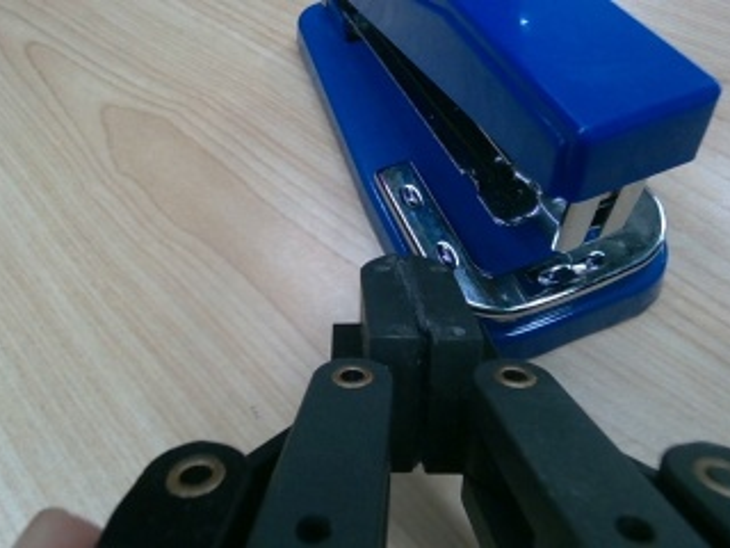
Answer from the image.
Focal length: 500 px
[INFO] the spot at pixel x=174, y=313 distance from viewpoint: 12.1 centimeters
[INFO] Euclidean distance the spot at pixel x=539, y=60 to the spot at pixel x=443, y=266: 3.7 centimeters
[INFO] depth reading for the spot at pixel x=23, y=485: 10.3 centimeters
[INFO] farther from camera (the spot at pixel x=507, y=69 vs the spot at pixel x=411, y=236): The spot at pixel x=411, y=236
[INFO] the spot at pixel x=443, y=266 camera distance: 9.0 centimeters
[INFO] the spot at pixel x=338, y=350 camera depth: 8.5 centimeters
